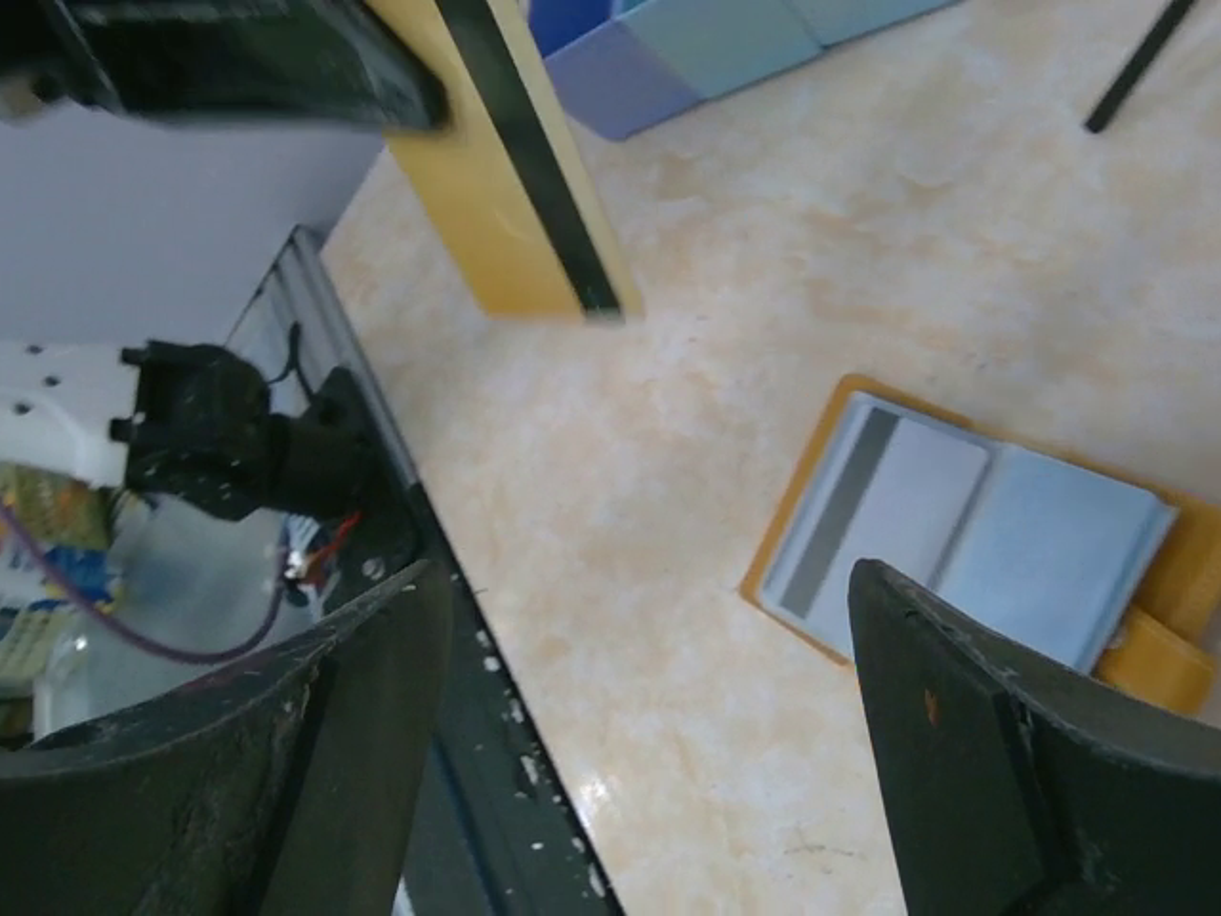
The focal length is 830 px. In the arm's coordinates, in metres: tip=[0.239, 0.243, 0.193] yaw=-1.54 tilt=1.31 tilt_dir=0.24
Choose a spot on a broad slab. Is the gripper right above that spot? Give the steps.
Broad slab: at (502, 172)
Spot straight below the gripper: (979, 672)
Gap right in the image: about -0.026 m
Gap up in the image: about 0.090 m
Image right, in the arm's axes = (cos(yaw), sin(yaw)) = (cos(-1.54), sin(-1.54)) = (0.031, -1.000)
Image up, in the arm's axes = (-sin(yaw), cos(yaw)) = (1.000, 0.031)
Move = gap right * image right + gap up * image up = -0.026 * (0.031, -1.000) + 0.090 * (1.000, 0.031) = (0.089, 0.029) m
Target = tip + move = (0.239, 0.243) + (0.089, 0.029) = (0.328, 0.272) m
Distance to move = sqrt(0.089^2 + 0.029^2) = 0.094 m
Lined up (within 0.02 m)? 0.094 >= 0.02, so no
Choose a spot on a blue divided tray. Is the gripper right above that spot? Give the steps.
Blue divided tray: at (703, 48)
Spot straight below the gripper: (979, 672)
Gap right in the image: about -0.073 m
Gap up in the image: about 0.288 m
Image right, in the arm's axes = (cos(yaw), sin(yaw)) = (cos(-1.54), sin(-1.54)) = (0.031, -1.000)
Image up, in the arm's axes = (-sin(yaw), cos(yaw)) = (1.000, 0.031)
Move = gap right * image right + gap up * image up = -0.073 * (0.031, -1.000) + 0.288 * (1.000, 0.031) = (0.286, 0.082) m
Target = tip + move = (0.239, 0.243) + (0.286, 0.082) = (0.525, 0.325) m
Distance to move = sqrt(0.286^2 + 0.082^2) = 0.298 m
Lined up (within 0.02 m)? 0.298 >= 0.02, so no
